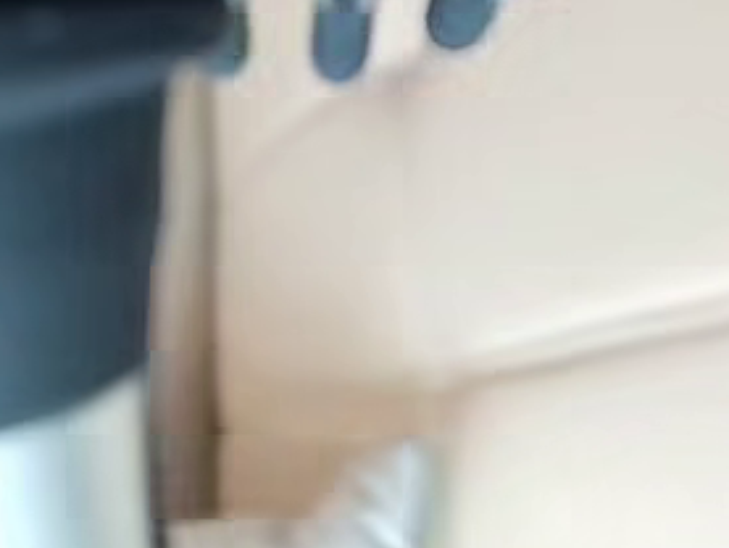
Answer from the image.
Where along the depth axis is the spot at pixel 77,14, counting from the camera? (Unit: millimetres) Tell me briefly.
=> 50 millimeters or so.
what depth is the spot at pixel 59,496 at
(Unit: millimetres) Tell me briefly.
=> 66 millimeters or so.
The spot at pixel 135,346 is how far from the spot at pixel 46,25? (Unit: millimetres) Tell me briefly.
=> ~30 millimeters
distance camera the spot at pixel 135,346
(Unit: millimetres) Tell me briefly.
=> Depth: 68 millimeters.
How far is the spot at pixel 117,235 from the spot at pixel 59,496? (Unit: millimetres) Tell me briefly.
=> Close to 24 millimeters.
Give me the depth of the spot at pixel 117,235. (Unit: millimetres) Answer in a sentence.
=> The depth is 62 millimeters.
Estimate the camera's range to the spot at pixel 43,372. (Unit: millimetres) Tell me briefly.
=> Close to 61 millimeters.
